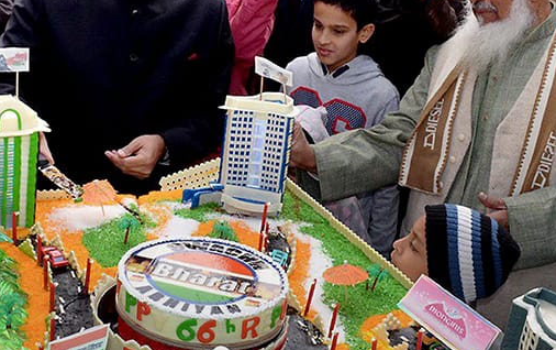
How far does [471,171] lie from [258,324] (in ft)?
4.78

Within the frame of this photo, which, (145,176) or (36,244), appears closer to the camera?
(36,244)

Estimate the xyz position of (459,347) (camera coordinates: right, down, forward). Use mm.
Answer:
(403, 381, 1881)

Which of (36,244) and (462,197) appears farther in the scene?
(462,197)

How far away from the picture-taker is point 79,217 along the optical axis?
2509 mm

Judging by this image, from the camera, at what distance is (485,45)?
293cm

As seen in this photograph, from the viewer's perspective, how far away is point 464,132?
296 centimetres

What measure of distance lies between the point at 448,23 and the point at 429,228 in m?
1.14

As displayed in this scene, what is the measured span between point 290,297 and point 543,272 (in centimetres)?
122

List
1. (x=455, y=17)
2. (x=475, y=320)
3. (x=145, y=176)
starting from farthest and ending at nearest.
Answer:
(x=455, y=17) > (x=145, y=176) > (x=475, y=320)

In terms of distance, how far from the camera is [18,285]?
6.93 ft

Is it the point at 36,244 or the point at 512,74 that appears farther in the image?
the point at 512,74

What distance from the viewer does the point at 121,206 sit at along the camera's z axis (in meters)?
2.57

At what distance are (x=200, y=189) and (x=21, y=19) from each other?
0.98m

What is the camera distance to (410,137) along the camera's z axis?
305cm

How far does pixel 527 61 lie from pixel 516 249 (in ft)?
2.65

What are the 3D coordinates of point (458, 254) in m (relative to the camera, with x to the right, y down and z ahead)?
(0.51, 0.23, 2.39)

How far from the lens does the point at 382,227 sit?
330 centimetres

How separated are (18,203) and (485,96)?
1.67 metres

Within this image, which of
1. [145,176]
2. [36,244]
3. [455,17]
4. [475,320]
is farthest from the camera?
[455,17]

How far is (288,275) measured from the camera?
234cm

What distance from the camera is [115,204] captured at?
8.45 feet

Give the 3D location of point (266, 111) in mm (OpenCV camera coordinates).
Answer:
(-36, -192, 2469)
